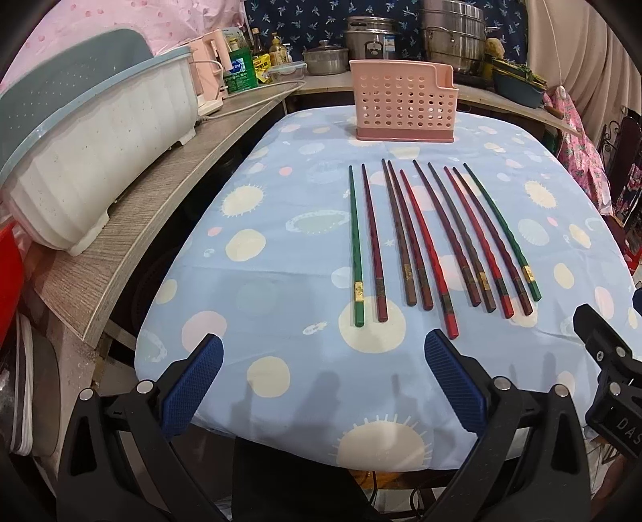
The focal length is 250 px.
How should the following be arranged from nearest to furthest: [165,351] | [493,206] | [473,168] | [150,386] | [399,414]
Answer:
[150,386] < [399,414] < [165,351] < [493,206] < [473,168]

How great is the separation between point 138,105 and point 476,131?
0.63m

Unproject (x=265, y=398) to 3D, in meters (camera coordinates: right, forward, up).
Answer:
(-0.043, 0.164, -0.105)

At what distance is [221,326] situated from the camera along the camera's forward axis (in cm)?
20.8

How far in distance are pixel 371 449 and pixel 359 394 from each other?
4.3 cm

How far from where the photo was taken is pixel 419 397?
149 millimetres

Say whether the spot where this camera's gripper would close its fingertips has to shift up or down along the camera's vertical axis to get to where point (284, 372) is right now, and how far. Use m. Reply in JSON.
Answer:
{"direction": "down", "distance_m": 0.052}

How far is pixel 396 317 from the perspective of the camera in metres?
0.19

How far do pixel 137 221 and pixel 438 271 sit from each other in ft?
1.09

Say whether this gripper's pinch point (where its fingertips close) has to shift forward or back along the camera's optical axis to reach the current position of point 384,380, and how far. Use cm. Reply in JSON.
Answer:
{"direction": "forward", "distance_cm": 3.1}

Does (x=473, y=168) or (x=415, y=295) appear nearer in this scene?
(x=415, y=295)

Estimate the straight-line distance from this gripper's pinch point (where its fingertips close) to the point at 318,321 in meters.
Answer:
0.07

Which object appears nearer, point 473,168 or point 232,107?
point 473,168

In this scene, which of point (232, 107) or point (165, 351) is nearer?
point (165, 351)

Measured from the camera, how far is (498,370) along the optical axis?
0.14 m

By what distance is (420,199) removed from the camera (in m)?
0.28

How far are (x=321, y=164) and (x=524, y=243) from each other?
304mm

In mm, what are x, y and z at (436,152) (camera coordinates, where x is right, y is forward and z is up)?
(188, 348, 178)

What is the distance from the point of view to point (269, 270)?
0.795 ft

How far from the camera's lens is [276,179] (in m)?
0.35

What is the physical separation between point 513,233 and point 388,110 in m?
0.28

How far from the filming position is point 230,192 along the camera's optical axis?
0.35m

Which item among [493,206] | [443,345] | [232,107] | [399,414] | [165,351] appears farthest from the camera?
[232,107]

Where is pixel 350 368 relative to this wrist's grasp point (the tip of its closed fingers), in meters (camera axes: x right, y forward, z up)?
(0.022, 0.041, -0.046)

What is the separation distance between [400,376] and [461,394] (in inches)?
3.88

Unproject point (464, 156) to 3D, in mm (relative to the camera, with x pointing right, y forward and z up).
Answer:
(237, 334, 172)

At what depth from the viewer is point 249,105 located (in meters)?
0.45
